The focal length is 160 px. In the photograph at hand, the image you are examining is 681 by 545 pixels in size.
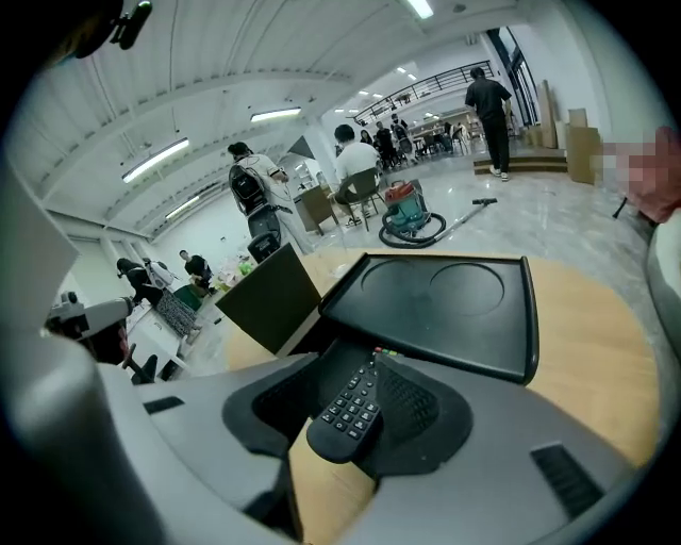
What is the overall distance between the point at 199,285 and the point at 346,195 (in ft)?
12.87

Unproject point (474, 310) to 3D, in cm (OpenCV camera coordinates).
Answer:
(12.8, 3.5, 13.0)

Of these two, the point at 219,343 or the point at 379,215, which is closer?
the point at 219,343

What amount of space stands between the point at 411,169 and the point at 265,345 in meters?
4.32

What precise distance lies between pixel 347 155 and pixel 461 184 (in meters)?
1.77

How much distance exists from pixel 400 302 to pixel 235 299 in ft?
0.77

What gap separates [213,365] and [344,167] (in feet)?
7.83

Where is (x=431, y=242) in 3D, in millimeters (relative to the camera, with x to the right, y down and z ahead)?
(675, -247, 1124)

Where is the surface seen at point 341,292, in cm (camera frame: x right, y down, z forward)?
(-0.3, 2.7, 24.7)

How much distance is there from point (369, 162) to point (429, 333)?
6.300 ft

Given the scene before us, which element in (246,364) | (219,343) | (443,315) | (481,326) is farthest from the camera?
(219,343)

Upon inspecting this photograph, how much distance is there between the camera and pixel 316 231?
8.694 feet

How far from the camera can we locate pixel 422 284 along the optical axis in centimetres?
18.8

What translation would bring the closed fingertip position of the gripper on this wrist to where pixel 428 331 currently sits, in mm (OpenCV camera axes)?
(89, 2, 33)

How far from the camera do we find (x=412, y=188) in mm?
1233

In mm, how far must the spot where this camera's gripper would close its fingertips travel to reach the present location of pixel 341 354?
141

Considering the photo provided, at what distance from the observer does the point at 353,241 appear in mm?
1837

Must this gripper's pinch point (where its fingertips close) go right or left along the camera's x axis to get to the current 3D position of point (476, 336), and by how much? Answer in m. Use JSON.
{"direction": "right", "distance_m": 0.122}

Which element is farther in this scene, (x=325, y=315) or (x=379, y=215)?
(x=379, y=215)

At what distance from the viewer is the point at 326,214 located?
8.511 ft

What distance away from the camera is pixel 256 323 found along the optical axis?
0.818ft

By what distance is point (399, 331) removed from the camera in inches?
6.07

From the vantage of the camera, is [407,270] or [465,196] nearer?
[407,270]

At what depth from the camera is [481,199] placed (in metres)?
1.26

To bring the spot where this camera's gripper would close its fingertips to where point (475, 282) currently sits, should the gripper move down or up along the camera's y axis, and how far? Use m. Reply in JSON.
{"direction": "up", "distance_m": 0.044}

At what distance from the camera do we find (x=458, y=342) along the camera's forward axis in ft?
0.38

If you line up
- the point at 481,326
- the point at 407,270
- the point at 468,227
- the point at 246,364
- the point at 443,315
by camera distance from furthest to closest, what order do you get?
1. the point at 468,227
2. the point at 246,364
3. the point at 407,270
4. the point at 443,315
5. the point at 481,326
